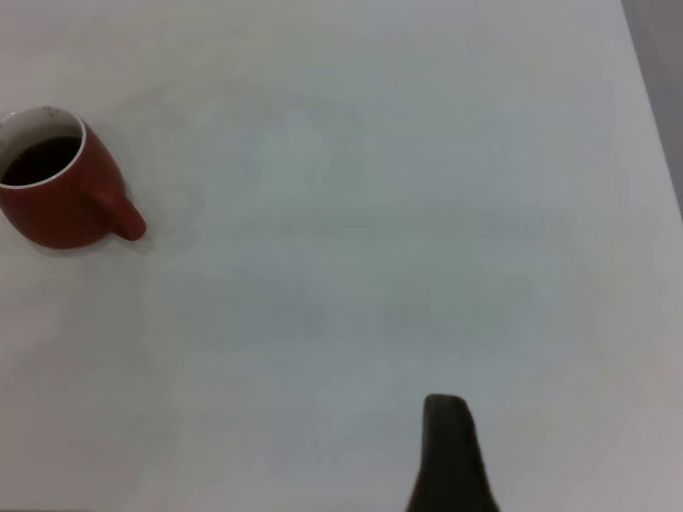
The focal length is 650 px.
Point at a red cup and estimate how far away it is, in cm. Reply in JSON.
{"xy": [67, 210], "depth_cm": 51.6}
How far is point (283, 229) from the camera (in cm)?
56.7
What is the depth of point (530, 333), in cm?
51.9
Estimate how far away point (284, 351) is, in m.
0.51
